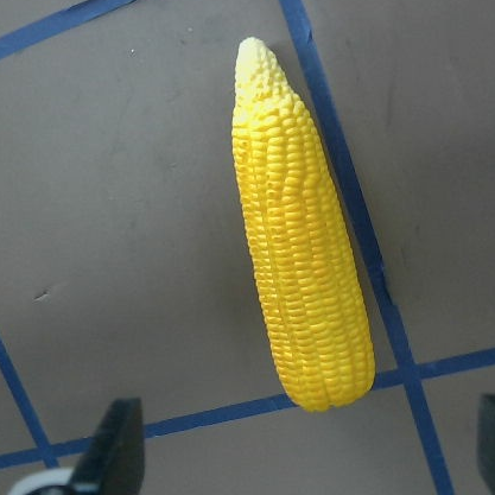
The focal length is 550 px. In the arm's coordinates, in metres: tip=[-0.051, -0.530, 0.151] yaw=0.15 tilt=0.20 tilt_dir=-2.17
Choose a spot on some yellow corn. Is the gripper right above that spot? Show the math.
Yellow corn: at (305, 278)
Going straight down, the gripper lands at: (318, 284)
Gap right in the image ≈ -0.006 m
Gap up in the image ≈ 0.003 m
Image right, in the arm's axes = (cos(yaw), sin(yaw)) = (cos(0.15), sin(0.15)) = (0.989, 0.149)
Image up, in the arm's axes = (-sin(yaw), cos(yaw)) = (-0.149, 0.989)
Move = gap right × image right + gap up × image up = -0.006 × (0.989, 0.149) + 0.003 × (-0.149, 0.989) = (-0.006, 0.002) m
New position = tip + move = (-0.051, -0.530) + (-0.006, 0.002) = (-0.057, -0.528) m
Distance to move = √((-0.006)² + 0.002²) = 0.006 m
Lined up (within 0.02 m)? 0.006 < 0.02, so yes
